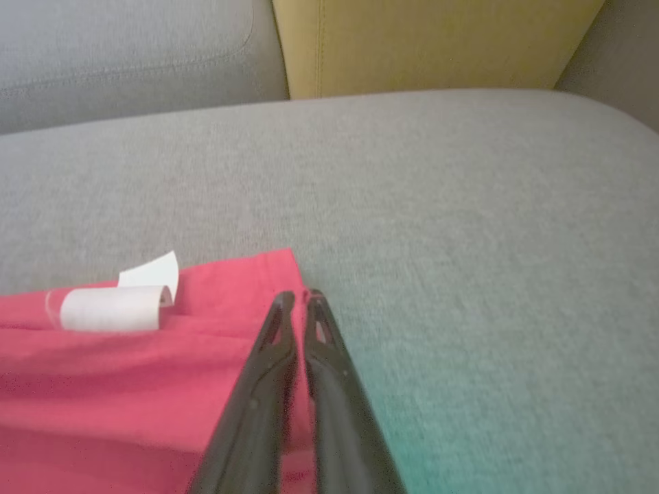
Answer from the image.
**Question:** How much further from the lens than the spot at (626, 210) is the spot at (137, 30)?
**Answer:** 160 mm

**Question:** Tell me the distance from the viewpoint to the yellow backrest seen at (432, 41).
**Answer:** 337 mm

**Question:** How far away does the spot at (588, 323) sit from the point where this was shot?
**Answer:** 158 mm

**Question:** i need the depth for the spot at (152, 138)
**Answer:** 226 mm

**Question:** What is the distance between the camera and the spot at (541, 296)?
**Answer:** 164 mm

**Question:** Find the depth of the spot at (403, 254).
**Answer:** 171 mm

**Question:** Find the depth of the spot at (204, 156).
**Answer:** 213 mm

